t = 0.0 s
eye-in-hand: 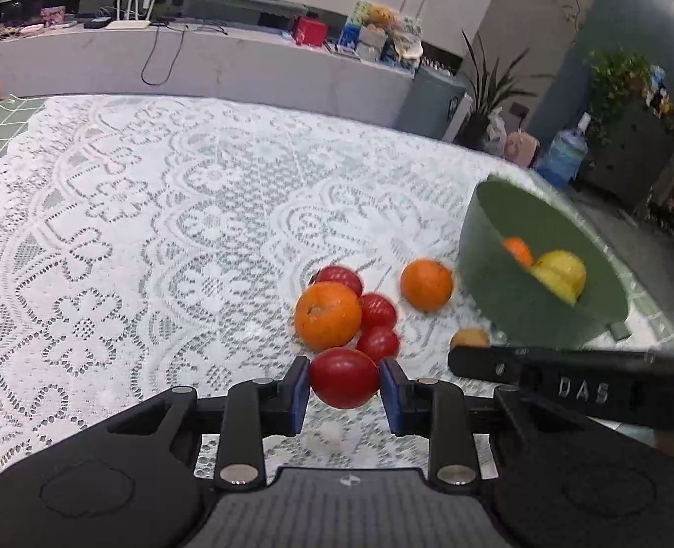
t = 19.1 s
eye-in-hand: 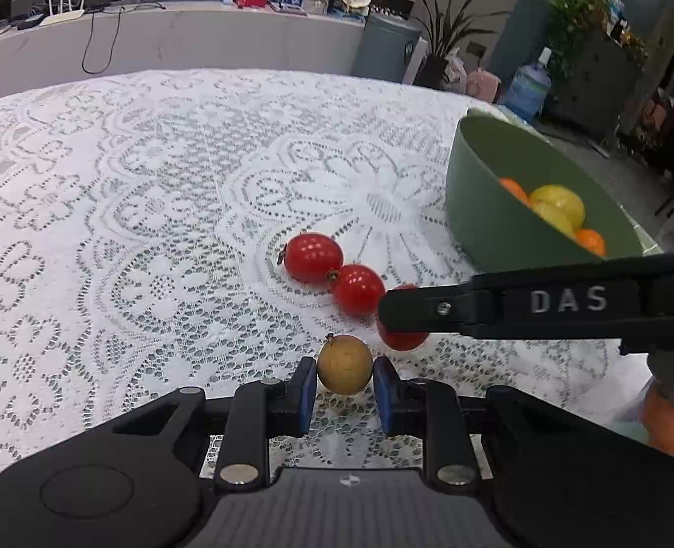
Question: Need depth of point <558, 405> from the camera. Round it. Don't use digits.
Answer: Twenty-one centimetres

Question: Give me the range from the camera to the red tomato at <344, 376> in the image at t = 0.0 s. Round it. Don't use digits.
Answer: Fourteen centimetres

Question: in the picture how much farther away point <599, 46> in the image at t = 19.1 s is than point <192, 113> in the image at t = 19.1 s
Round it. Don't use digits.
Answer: One hundred fifty-nine centimetres

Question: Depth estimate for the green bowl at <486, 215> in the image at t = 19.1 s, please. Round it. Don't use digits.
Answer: Twenty-four centimetres

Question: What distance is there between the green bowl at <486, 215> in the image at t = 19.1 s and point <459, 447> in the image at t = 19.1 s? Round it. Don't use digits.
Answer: Twenty centimetres

